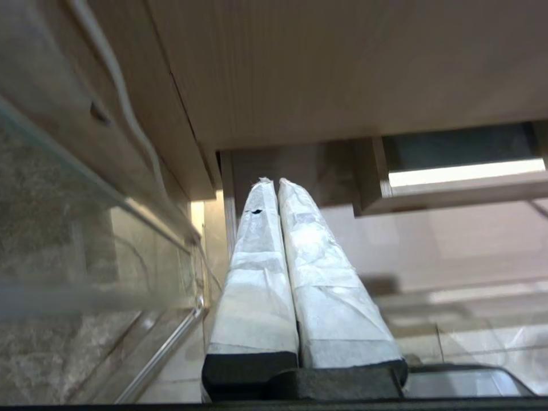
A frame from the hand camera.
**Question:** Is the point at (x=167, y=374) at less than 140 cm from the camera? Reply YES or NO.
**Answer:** YES

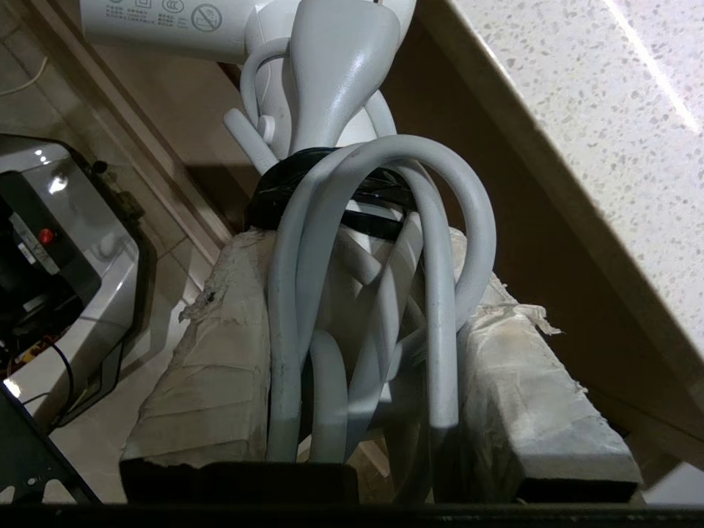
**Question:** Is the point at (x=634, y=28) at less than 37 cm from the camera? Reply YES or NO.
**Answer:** YES

